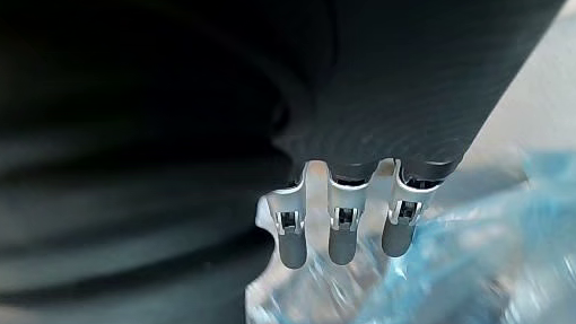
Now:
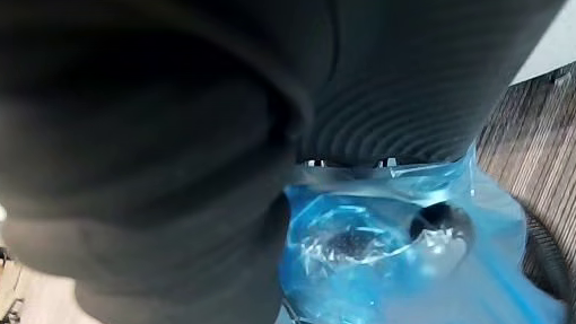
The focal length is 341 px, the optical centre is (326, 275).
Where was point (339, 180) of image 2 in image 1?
moved
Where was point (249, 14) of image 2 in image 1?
on the gripper
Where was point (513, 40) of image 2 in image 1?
on the gripper
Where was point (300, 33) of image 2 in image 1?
on the gripper
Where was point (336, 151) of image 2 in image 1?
on the gripper
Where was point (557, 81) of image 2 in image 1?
out of view
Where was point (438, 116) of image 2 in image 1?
on the gripper
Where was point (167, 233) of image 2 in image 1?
on the gripper
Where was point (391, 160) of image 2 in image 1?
on the gripper
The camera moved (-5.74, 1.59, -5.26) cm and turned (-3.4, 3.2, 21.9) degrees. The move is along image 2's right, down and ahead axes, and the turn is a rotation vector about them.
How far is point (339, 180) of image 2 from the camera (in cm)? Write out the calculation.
Match in image 1: it moved, so can't triangulate
Estimated depth ≈ 9.4 cm
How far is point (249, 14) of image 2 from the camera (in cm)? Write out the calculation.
Match in image 1: it moves with the camera, so can't triangulate
Estimated depth ≈ 4.0 cm
